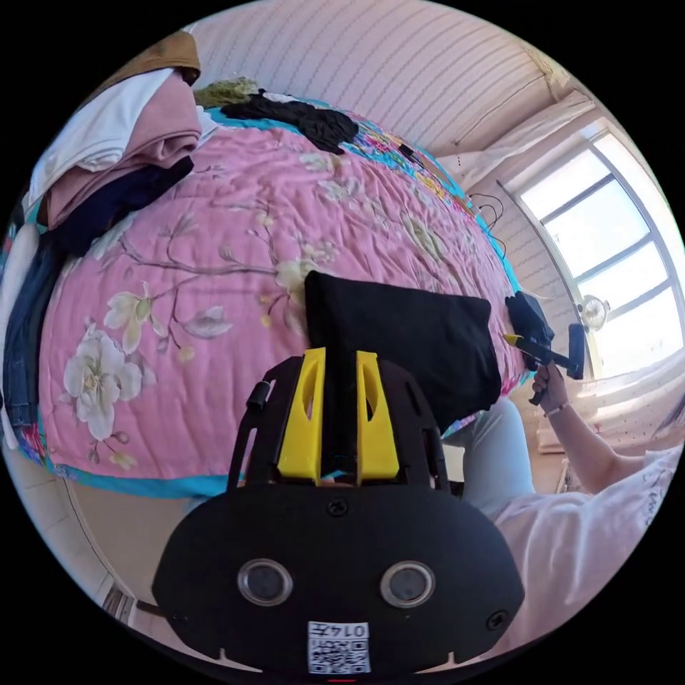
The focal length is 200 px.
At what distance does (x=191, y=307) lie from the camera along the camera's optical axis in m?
0.17

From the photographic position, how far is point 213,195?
21.9 centimetres

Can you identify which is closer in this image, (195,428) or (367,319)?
(195,428)

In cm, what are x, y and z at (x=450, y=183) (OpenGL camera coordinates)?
(72.4, 113.5, -99.3)

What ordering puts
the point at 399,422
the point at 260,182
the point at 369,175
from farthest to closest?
the point at 369,175, the point at 260,182, the point at 399,422

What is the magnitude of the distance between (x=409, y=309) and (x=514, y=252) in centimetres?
176.7

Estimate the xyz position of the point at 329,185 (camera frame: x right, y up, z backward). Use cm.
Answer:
(-3.7, 36.1, -35.8)

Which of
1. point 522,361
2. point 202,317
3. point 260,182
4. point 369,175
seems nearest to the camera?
point 202,317

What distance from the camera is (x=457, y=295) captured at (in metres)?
0.43

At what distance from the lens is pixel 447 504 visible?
4.4cm

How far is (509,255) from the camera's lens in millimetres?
1260

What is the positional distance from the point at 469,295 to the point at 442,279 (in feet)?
0.32

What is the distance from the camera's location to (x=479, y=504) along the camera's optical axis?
10.85 inches

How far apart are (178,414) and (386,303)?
0.30 meters

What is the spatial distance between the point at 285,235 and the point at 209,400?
0.23m

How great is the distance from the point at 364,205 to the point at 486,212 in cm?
123.2

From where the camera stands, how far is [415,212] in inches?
19.41

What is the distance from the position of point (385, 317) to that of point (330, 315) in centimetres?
9.4

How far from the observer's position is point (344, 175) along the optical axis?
38.9cm

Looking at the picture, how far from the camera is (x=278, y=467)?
60mm

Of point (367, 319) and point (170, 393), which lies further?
point (367, 319)

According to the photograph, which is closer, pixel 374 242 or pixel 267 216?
pixel 267 216

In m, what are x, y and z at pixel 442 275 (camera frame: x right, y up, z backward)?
(0.229, 0.174, -0.429)
